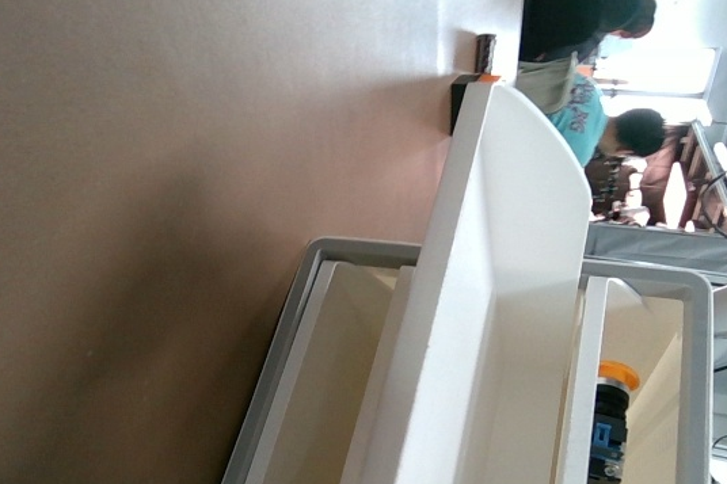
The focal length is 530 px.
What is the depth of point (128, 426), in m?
0.26
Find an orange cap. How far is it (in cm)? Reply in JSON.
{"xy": [612, 369], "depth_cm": 33.7}
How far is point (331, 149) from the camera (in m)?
0.43
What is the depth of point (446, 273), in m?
0.21
